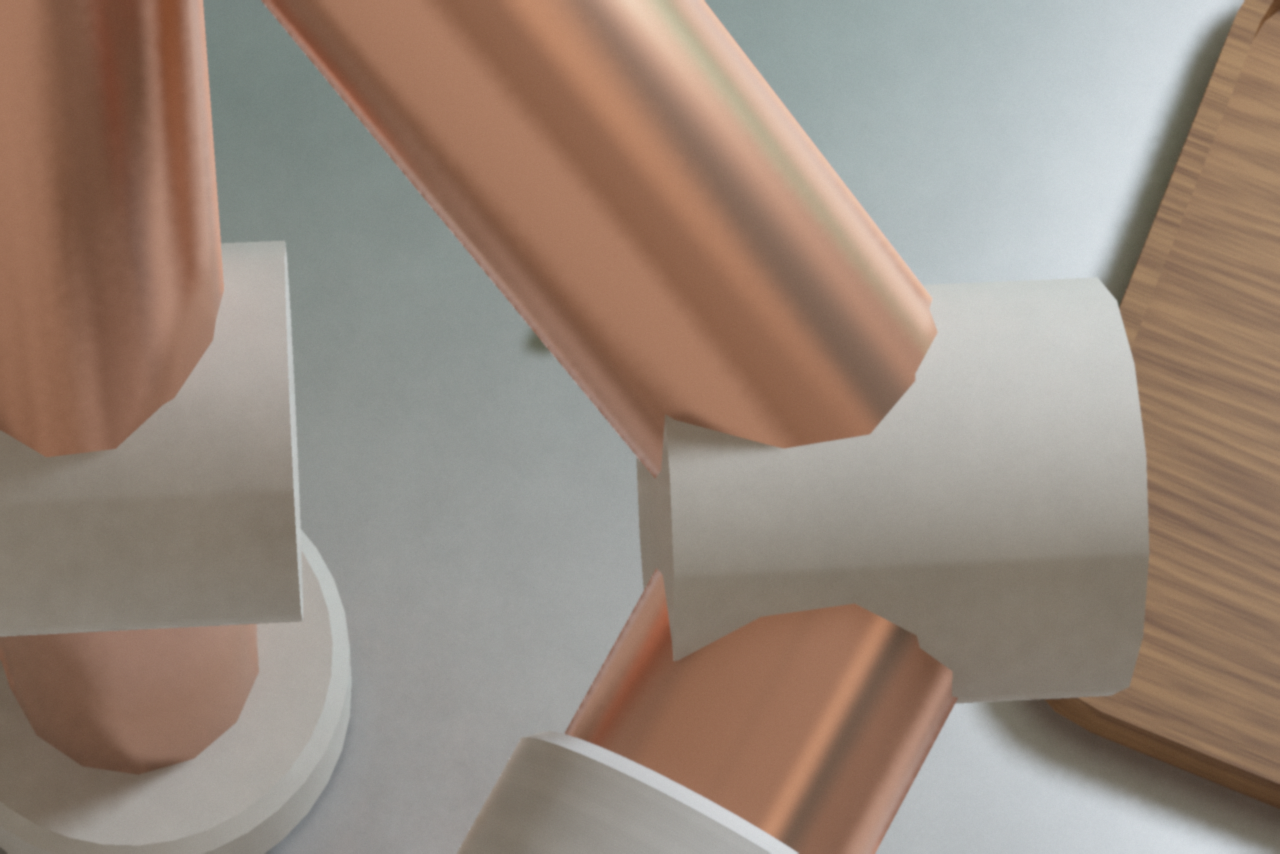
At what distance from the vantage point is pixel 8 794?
901mm

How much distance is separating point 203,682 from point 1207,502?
274mm

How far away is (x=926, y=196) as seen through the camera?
101.1 cm

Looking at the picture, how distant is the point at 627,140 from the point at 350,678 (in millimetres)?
316

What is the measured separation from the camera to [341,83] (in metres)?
0.66

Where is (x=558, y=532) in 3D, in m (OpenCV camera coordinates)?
(-0.021, 0.027, 0.970)

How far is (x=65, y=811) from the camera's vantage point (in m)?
0.90

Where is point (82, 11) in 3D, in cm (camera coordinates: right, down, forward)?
(-9.9, -7.4, 67.6)

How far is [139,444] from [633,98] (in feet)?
0.49

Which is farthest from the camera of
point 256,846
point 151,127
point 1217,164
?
point 1217,164

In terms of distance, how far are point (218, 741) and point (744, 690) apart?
263mm

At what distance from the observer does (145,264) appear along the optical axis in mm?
722

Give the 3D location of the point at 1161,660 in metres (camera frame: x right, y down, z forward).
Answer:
(0.132, 0.059, 0.963)

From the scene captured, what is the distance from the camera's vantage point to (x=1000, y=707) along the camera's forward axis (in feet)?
3.15

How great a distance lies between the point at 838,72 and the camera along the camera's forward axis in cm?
102.3

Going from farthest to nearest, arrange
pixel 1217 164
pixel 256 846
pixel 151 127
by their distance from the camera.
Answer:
1. pixel 1217 164
2. pixel 256 846
3. pixel 151 127

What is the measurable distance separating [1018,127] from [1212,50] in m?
0.06

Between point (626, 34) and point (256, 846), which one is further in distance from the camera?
point (256, 846)

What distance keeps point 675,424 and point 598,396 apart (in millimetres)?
18

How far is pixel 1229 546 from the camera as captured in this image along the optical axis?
976mm

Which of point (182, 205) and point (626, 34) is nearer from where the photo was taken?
point (626, 34)

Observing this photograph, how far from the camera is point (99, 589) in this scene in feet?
2.50
